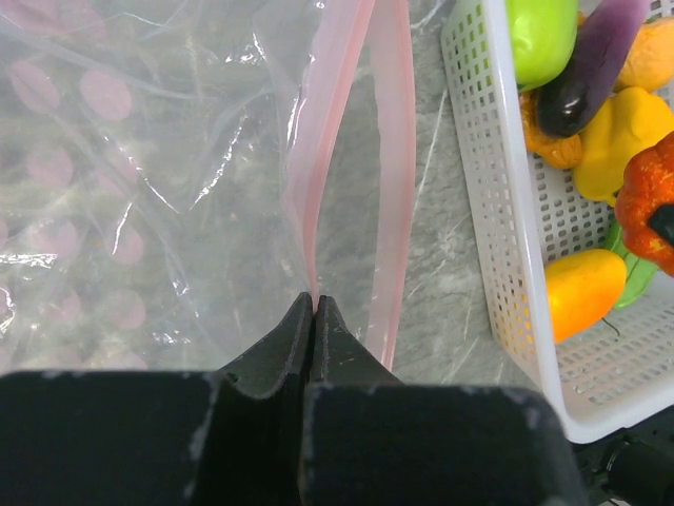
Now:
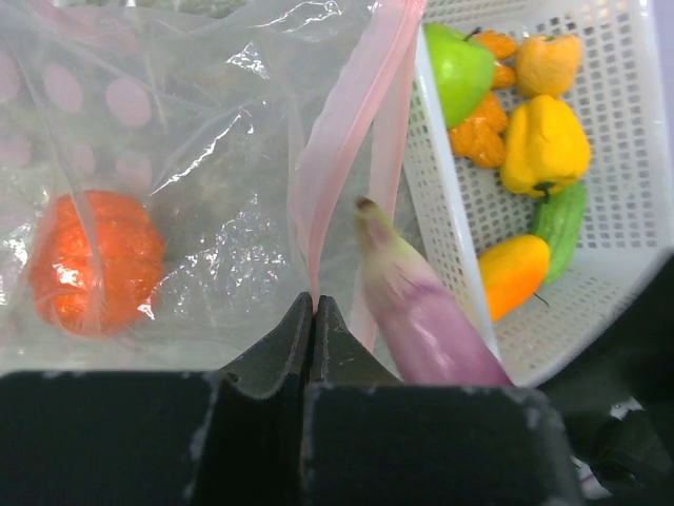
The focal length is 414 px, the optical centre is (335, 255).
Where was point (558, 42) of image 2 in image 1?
[659, 25]
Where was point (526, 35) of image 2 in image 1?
hidden
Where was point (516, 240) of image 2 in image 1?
[586, 254]
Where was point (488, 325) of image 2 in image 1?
[549, 347]
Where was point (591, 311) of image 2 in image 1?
[673, 345]
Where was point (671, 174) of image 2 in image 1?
out of view
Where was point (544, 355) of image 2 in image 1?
[612, 391]
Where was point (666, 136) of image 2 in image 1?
out of view
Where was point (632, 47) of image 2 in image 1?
out of view
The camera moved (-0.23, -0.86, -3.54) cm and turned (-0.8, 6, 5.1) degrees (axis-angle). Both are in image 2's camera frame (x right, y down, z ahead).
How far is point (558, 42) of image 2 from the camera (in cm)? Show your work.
In image 1: (659, 25)
Lens distortion: small
Corrected for the turn = (659, 25) rotated by (0.8, -6, -5.1) degrees = (576, 9)
Shift in y = 9 − 42 = -33 px
Pixels from centre = 9 − 255 = -246 px
Depth = (focal length × move down − pixels from centre × move ahead) / shift = (414 × (-0.86) − (-246) × (-3.54)) / (-33) = (-356.04 − 870.84) / (-33) = -1226.88 / (-33) = 37.2 cm
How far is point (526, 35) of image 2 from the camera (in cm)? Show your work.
In image 1: hidden, so can't triangulate
Depth ≈ 42.5 cm
